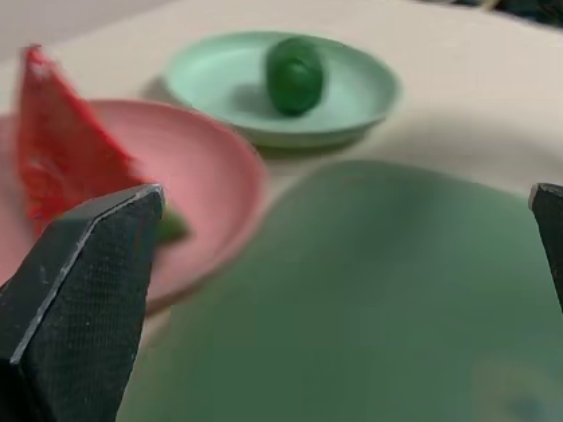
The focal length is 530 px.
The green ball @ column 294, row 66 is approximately 0.05 metres in width.
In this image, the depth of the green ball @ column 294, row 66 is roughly 0.41 metres.
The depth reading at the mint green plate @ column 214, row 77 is 0.46 metres.
